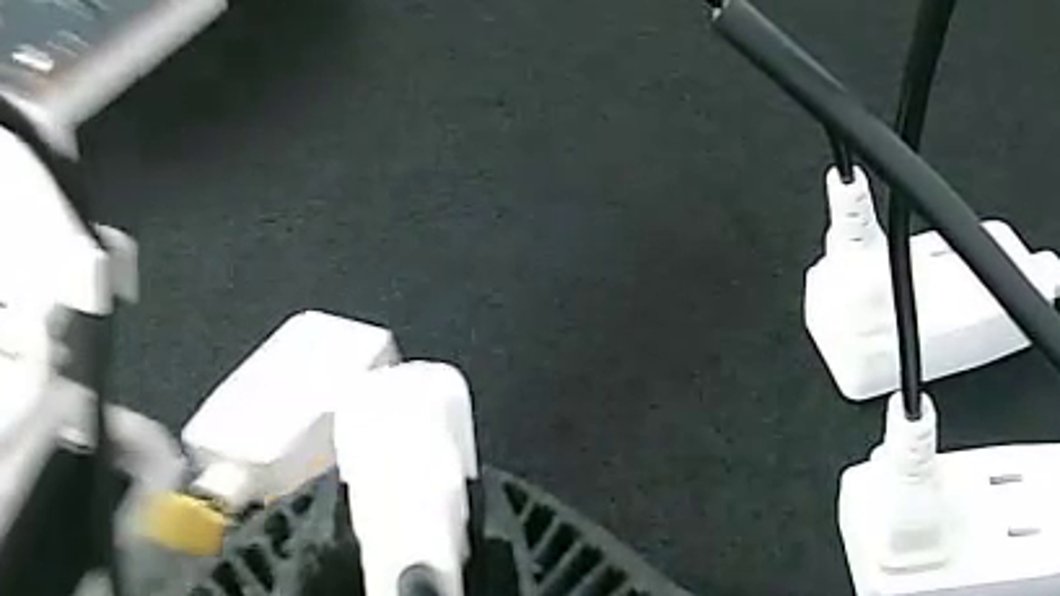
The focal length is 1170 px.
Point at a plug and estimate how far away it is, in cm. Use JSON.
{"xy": [405, 447], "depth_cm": 12.9}
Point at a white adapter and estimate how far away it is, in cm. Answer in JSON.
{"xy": [975, 532], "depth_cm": 22.4}
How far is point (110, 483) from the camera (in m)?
0.195
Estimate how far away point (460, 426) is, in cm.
13.3
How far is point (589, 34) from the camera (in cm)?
37.2
